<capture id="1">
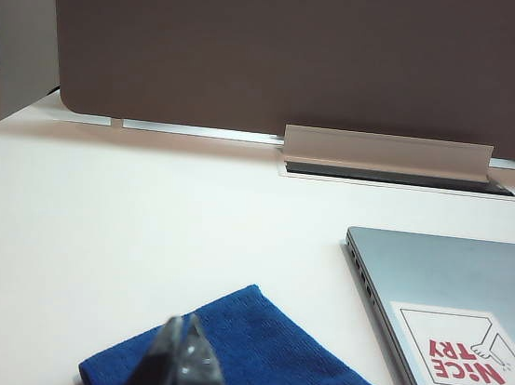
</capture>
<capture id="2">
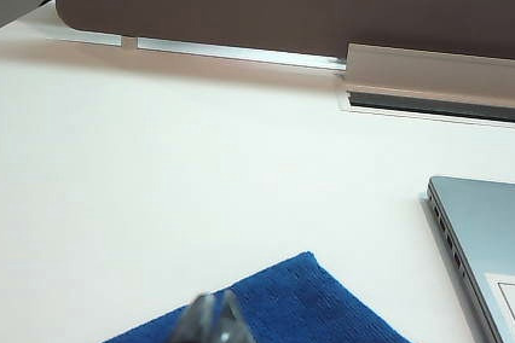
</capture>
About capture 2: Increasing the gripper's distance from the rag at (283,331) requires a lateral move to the left.
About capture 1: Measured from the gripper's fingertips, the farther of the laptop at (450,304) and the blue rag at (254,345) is the laptop.
